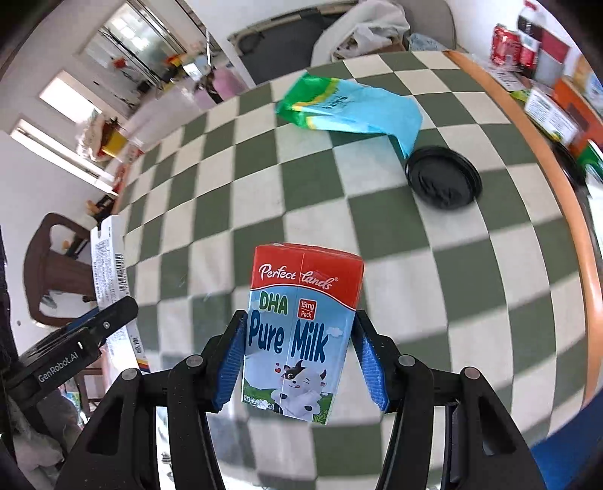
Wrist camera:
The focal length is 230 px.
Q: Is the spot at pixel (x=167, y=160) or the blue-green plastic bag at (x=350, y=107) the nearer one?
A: the blue-green plastic bag at (x=350, y=107)
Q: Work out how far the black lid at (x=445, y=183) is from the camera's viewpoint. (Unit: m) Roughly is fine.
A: approximately 0.19 metres
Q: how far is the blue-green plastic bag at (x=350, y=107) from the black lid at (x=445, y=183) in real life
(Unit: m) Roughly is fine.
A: approximately 0.14 metres
